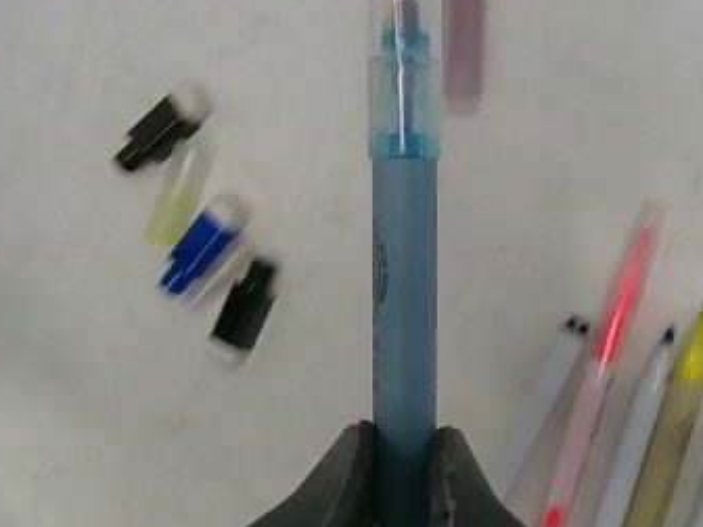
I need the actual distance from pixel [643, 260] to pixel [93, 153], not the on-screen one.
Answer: 8.3 inches
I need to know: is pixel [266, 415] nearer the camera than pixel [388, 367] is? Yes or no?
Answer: No
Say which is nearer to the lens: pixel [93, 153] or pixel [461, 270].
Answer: Pixel [461, 270]
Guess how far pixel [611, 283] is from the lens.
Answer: 10.1 inches
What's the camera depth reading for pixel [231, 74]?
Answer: 12.5 inches
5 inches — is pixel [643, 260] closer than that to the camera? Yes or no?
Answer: No
